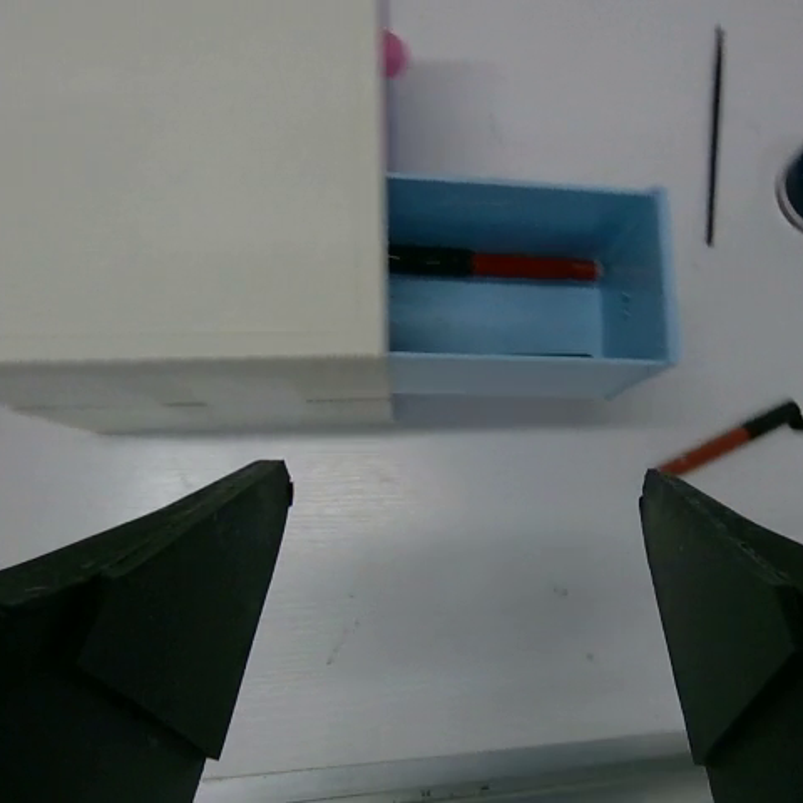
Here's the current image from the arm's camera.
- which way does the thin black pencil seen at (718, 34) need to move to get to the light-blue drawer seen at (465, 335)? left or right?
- left
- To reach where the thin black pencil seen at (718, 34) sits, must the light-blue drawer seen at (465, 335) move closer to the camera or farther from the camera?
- farther
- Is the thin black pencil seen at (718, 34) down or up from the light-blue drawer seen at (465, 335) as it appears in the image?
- up
